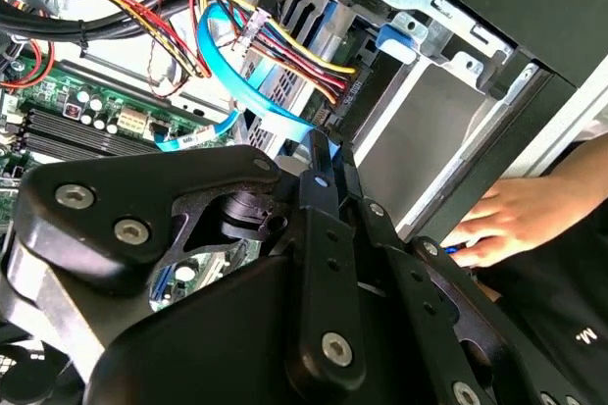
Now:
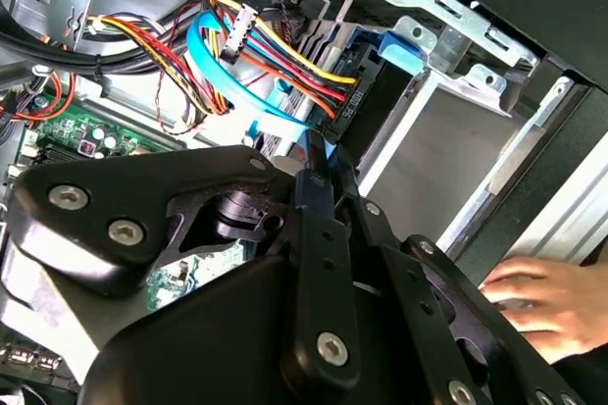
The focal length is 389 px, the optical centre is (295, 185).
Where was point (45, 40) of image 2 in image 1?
[20, 6]
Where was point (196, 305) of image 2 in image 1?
on the gripper
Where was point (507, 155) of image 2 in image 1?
[480, 129]
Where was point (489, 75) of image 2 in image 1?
[470, 61]
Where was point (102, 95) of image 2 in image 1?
[81, 55]
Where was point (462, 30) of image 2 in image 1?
[451, 29]
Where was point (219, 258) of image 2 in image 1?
hidden
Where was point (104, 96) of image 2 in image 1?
[83, 56]
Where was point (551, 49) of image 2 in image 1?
[522, 43]
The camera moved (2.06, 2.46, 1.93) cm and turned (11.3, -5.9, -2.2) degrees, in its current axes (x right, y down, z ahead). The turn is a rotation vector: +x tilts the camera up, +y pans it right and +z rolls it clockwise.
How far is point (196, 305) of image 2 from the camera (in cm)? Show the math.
Match in image 1: it moves with the camera, so can't triangulate
Depth ≈ 7.0 cm
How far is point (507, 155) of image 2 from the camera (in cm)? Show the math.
Match in image 1: (480, 129)
Lens distortion: small
With the camera's turn undone = (480, 129) rotated by (-11.3, 5.9, 2.2) degrees = (531, 213)
Disparity in y = 213 - 155 = 58 px
Pixels from centre = 213 - 185 = 28 px
Depth = (focal length · move down - pixels from centre · move ahead) / disparity = (389 · 2.46 - 28 · 1.93) / 58 = (956.94 - 54.04) / 58 = 902.9 / 58 = 15.6 cm
